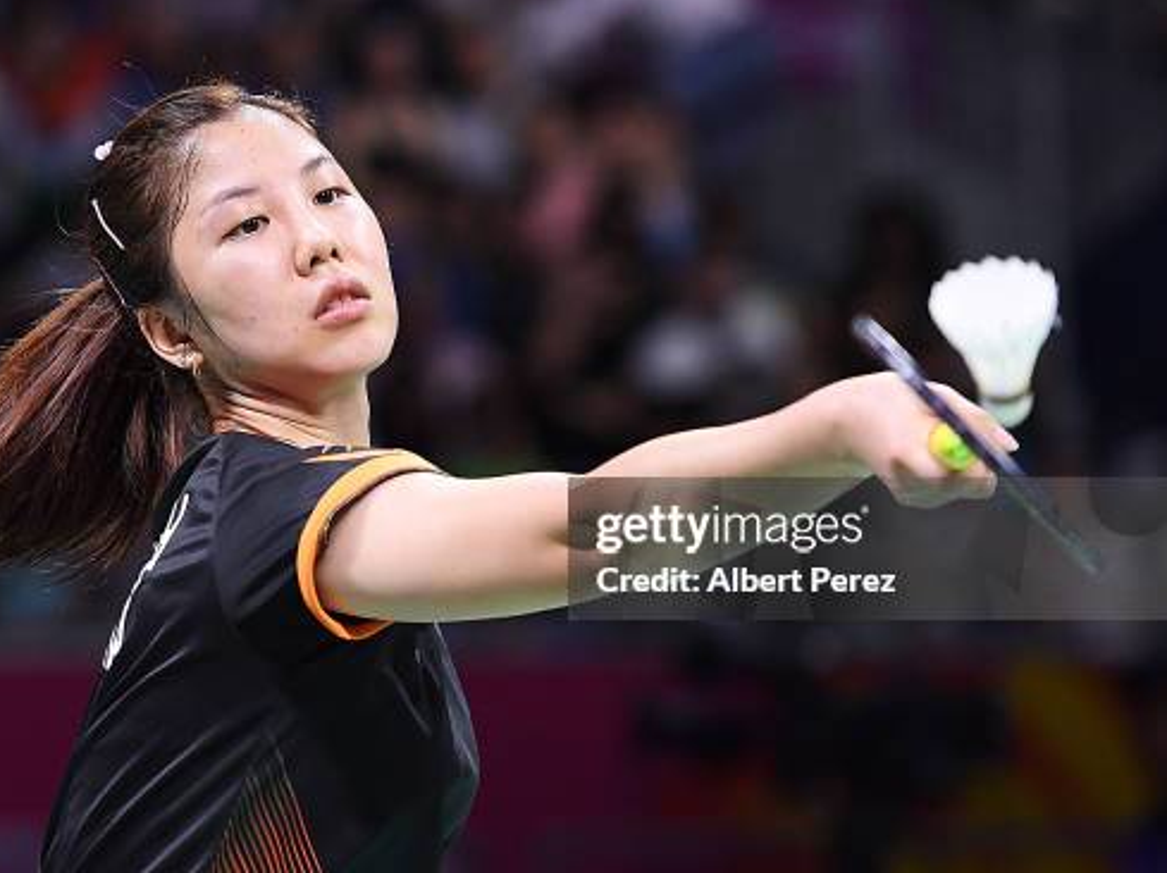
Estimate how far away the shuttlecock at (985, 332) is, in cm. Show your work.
Endpoints: (1010, 256), (1010, 430)
Physical span ≈ 14.6 cm
Span in pixels = 430 - 256 = 174 px
Focal length ≈ 4990 px
Depth = focal length · physical span / span in pixels = 4990 · 14.6 / 174 = 418.7 cm
